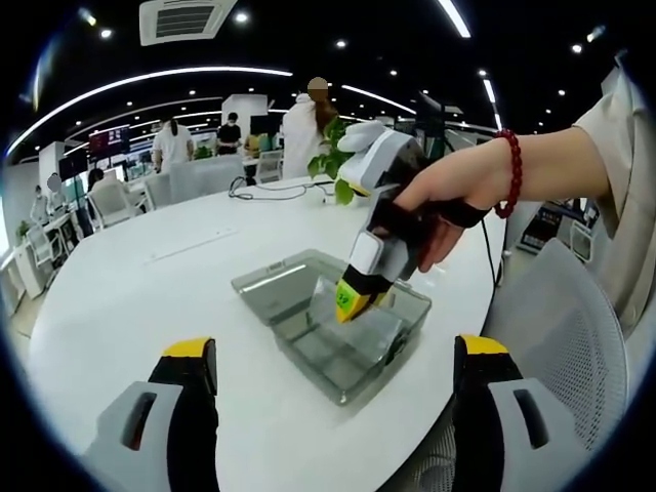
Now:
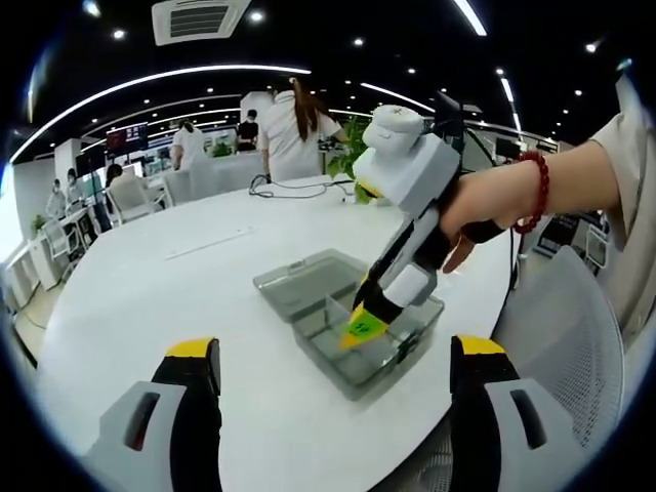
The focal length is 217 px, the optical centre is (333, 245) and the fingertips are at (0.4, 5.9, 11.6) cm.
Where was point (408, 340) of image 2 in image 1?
[395, 341]
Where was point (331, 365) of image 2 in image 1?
[315, 369]
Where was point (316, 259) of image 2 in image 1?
[296, 260]
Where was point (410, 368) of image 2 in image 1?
[398, 370]
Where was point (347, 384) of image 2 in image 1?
[334, 389]
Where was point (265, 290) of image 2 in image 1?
[245, 293]
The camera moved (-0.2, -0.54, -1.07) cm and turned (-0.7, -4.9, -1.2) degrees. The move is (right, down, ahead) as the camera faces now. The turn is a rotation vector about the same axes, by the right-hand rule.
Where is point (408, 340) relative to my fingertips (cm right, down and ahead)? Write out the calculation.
Match in image 1: (395, 341)
Lens distortion: too large to triangulate
Depth by eye ≈ 19.8 cm
Right of the camera ≈ 7.7 cm
Down from the camera ≈ 9.9 cm
Offset = (right, down, depth) − fingertips = (7.7, 9.9, 19.8) − (0.4, 5.9, 11.6) = (7.3, 4.0, 8.2) cm
Between the fingers? no
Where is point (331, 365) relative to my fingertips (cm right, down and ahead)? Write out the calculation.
Match in image 1: (315, 369)
Lens distortion: too large to triangulate
Depth by eye ≈ 17.8 cm
Right of the camera ≈ -0.2 cm
Down from the camera ≈ 11.1 cm
Offset = (right, down, depth) − fingertips = (-0.2, 11.1, 17.8) − (0.4, 5.9, 11.6) = (-0.6, 5.2, 6.2) cm
Between the fingers? no
